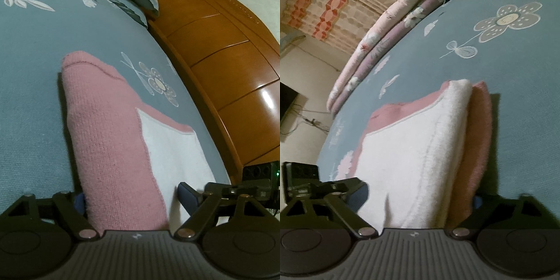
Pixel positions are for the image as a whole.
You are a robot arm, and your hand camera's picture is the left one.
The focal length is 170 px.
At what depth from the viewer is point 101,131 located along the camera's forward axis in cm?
11.8

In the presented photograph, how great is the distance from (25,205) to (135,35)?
631mm

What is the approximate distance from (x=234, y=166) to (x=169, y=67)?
1.640 feet

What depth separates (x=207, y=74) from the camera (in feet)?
2.25

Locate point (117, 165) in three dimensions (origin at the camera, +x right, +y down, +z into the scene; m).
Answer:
(-0.016, 0.017, 0.114)

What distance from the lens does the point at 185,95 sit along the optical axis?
63.1 cm

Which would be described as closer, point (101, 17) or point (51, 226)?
point (51, 226)

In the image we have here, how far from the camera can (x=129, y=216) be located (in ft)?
0.33

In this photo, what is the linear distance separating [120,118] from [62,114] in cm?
5.9

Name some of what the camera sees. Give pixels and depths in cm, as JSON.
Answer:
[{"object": "blue flower-print bedsheet", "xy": [15, 105], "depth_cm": 10.6}, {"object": "glossy wooden headboard", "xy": [251, 88], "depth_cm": 58.9}]

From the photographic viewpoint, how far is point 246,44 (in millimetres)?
611

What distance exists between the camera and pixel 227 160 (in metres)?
0.62

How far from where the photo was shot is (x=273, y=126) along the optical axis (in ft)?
1.75

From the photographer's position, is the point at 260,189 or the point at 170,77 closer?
the point at 260,189

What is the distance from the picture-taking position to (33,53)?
0.14 m

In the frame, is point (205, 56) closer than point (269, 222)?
No

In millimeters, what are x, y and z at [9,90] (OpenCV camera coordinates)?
(-110, -44, 106)

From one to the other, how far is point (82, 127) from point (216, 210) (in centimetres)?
10.4
